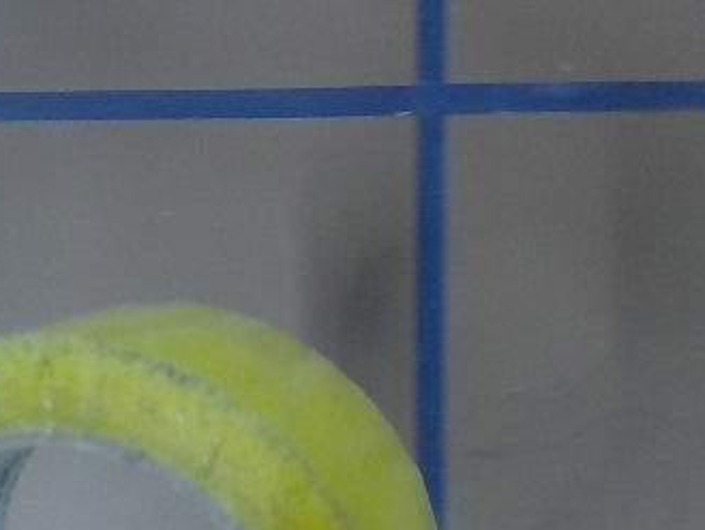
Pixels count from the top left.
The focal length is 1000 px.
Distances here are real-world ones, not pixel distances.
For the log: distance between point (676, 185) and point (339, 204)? approx 10.4 cm
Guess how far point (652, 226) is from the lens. It's roughly 31.7 cm from the lens.
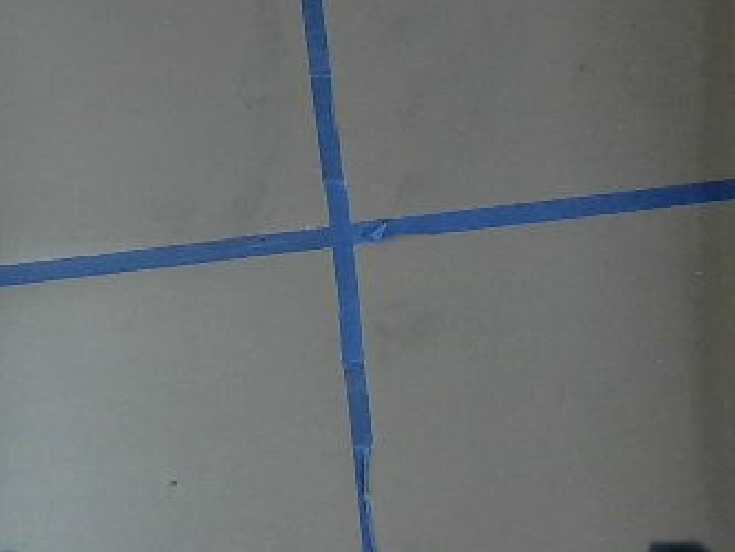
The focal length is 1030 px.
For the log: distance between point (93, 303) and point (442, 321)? approx 16.6 cm
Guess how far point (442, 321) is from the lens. It's roughly 49.9 cm from the lens.
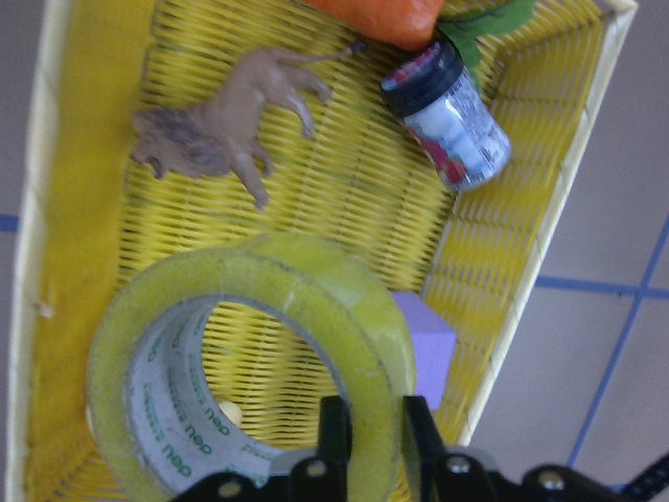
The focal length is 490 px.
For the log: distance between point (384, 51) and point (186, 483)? approx 25.2 cm
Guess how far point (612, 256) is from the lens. It's roughly 41.3 cm from the lens.
